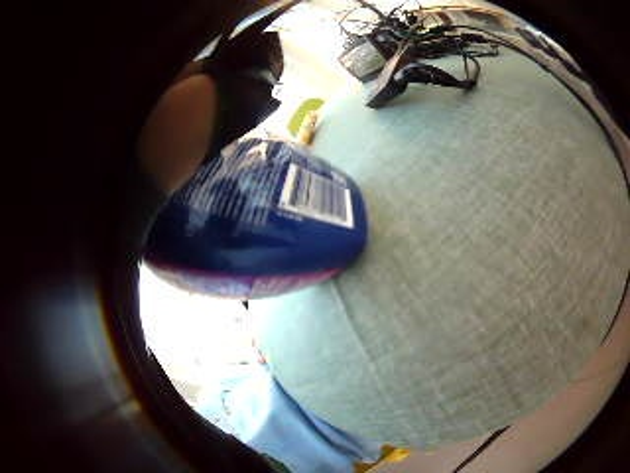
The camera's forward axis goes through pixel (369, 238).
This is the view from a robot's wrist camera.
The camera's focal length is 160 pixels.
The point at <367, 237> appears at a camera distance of 9.6 centimetres.
